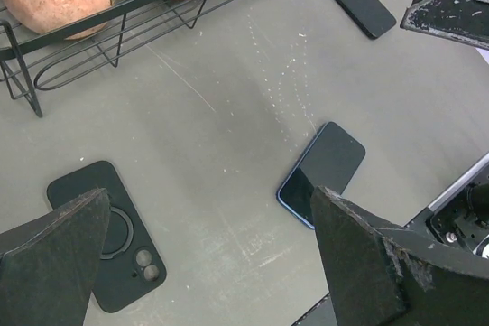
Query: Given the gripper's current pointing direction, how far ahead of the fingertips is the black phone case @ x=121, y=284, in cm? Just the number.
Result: 4.8
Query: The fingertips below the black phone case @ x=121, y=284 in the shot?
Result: no
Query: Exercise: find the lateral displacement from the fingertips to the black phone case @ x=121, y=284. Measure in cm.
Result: 9.1 left
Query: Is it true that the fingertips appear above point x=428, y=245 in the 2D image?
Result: yes
